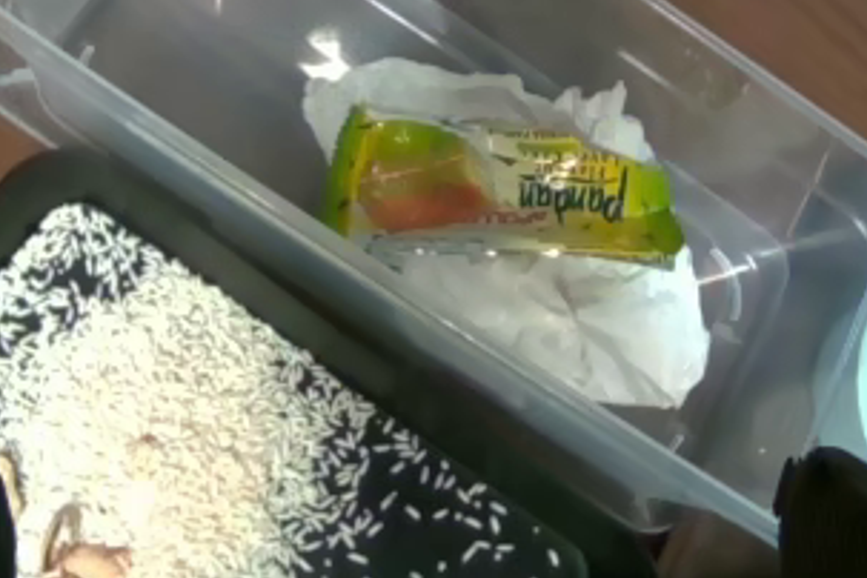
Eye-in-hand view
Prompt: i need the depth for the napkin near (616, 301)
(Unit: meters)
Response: Close to 0.360 meters.

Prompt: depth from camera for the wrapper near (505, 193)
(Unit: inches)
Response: 13.8 inches from the camera.

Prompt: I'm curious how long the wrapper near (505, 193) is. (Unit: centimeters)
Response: Around 13.3 centimeters, longest side.

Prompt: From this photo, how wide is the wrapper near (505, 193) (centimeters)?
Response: About 4.8 centimeters.

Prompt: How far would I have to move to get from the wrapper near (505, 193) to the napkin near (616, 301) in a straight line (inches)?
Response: About 2.4 inches apart.

